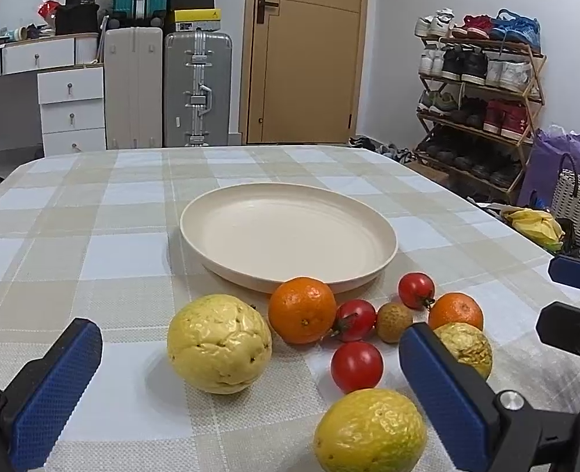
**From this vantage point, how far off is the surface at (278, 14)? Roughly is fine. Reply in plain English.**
From where the picture was taken, the surface at (278, 14) is about 228 cm away.

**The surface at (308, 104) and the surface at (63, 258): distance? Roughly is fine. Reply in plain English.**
A string stretched from the surface at (308, 104) to the surface at (63, 258) would measure 274 cm.

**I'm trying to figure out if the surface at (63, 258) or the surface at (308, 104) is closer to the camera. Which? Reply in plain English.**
Comparing the surface at (63, 258) and the surface at (308, 104), the smaller distance from the camera belongs to the surface at (63, 258).

